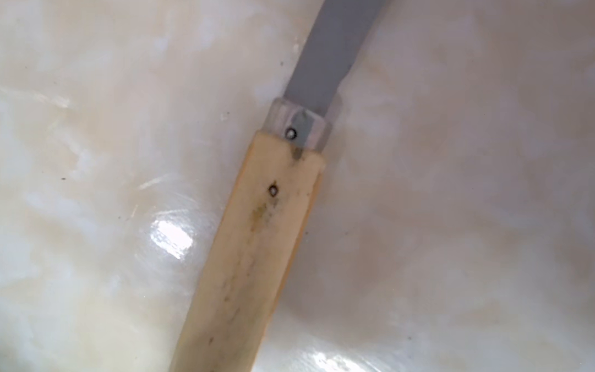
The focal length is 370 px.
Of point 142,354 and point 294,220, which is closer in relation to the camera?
point 294,220

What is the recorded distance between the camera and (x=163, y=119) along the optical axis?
4.30 inches

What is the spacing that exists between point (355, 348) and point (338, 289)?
18mm

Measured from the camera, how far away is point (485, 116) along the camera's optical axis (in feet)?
0.35

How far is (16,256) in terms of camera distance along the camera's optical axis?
116 mm

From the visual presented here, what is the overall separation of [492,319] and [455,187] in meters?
0.04

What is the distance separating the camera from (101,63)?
10.8cm

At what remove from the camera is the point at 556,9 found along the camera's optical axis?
10.4 cm

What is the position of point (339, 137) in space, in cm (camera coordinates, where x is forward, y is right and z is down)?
(10.7, 1.1, -1.3)

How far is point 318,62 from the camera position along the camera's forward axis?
0.330ft

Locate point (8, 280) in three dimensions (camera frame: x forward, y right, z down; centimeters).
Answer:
(11.7, -10.3, 3.1)

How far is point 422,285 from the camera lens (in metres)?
0.11

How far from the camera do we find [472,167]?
10.7 cm

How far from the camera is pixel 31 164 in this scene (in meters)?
0.11

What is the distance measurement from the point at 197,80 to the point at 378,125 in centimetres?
5.3

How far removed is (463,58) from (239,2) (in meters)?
0.06

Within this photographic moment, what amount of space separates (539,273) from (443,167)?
0.04 m

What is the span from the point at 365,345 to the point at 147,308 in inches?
2.76

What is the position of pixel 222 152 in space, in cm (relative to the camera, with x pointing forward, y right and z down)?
(10.9, -2.3, -0.9)
